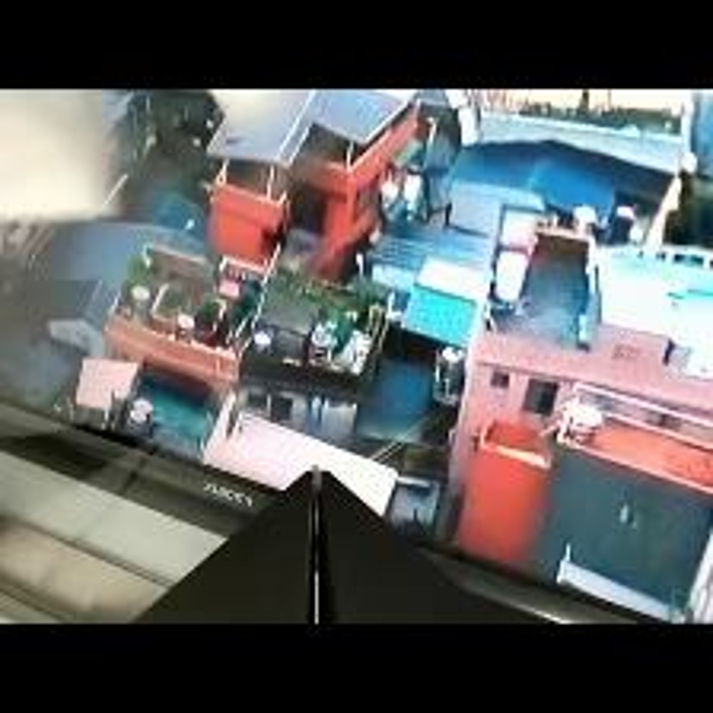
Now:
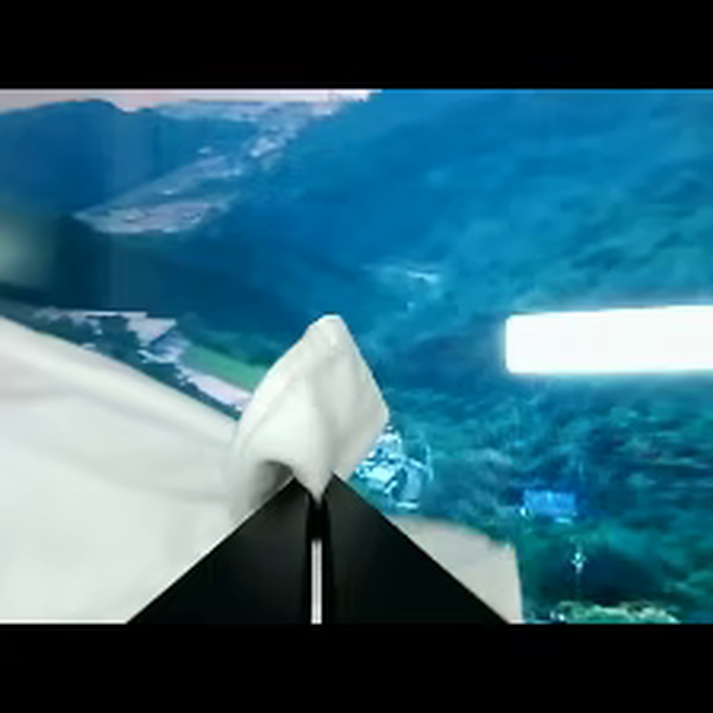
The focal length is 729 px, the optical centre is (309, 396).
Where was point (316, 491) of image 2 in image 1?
moved
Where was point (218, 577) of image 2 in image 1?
on the gripper
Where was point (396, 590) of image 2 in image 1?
on the gripper
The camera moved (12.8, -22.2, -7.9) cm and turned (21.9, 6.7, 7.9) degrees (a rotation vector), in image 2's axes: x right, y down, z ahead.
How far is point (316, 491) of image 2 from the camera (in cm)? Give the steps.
In image 1: it moved, so can't triangulate
Depth ≈ 15.0 cm
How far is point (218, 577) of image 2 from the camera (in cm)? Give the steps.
In image 1: it moves with the camera, so can't triangulate
Depth ≈ 11.7 cm
